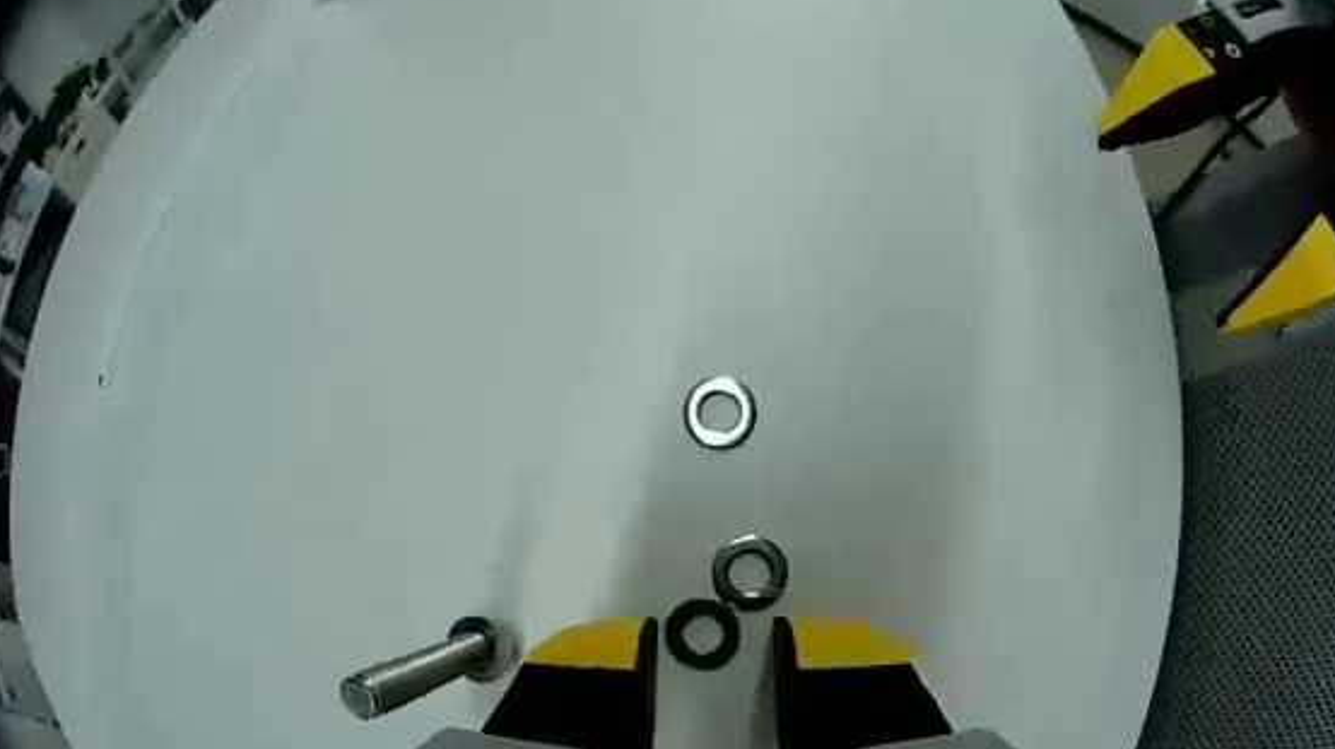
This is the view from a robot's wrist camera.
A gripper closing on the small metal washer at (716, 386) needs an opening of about 1.9 centimeters.
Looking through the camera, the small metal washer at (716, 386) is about 13.8 centimeters away.
